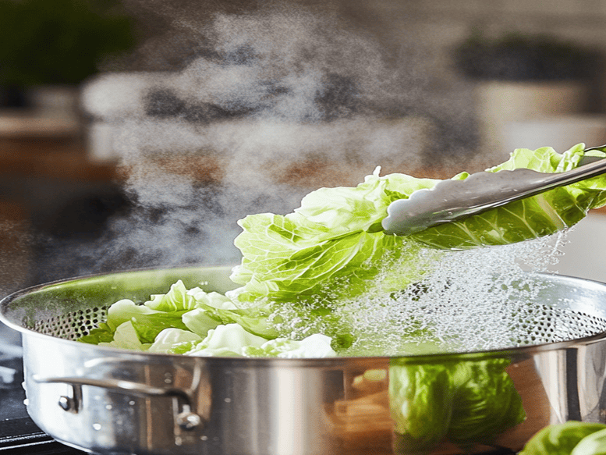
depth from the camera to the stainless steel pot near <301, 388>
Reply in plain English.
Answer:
Along the camera's viewing axis, the stainless steel pot near <301, 388> is 34.0 inches out.
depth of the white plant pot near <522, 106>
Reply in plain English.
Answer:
Along the camera's viewing axis, the white plant pot near <522, 106> is 97.9 inches out.
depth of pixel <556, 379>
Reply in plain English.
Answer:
Along the camera's viewing axis, pixel <556, 379> is 35.6 inches out.
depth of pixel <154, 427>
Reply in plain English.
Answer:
Along the camera's viewing axis, pixel <154, 427> is 34.9 inches out.
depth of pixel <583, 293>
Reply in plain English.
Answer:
Along the camera's viewing axis, pixel <583, 293> is 41.0 inches out.
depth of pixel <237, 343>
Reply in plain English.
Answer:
Along the camera's viewing axis, pixel <237, 343> is 38.8 inches out.
